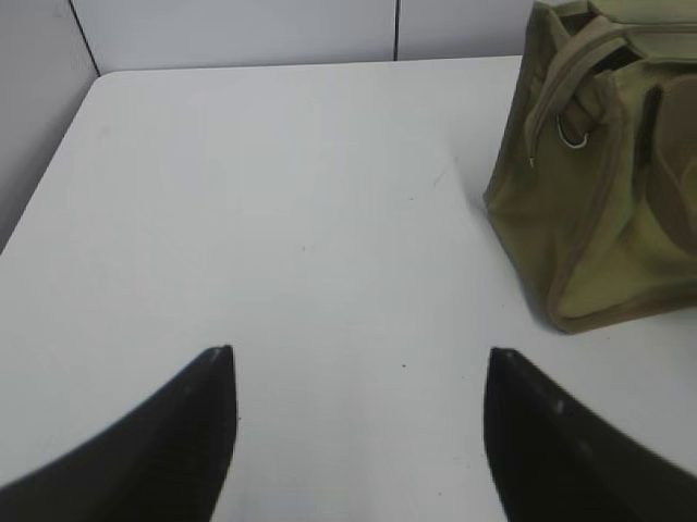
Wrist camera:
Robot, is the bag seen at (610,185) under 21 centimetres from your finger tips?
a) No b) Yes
a) No
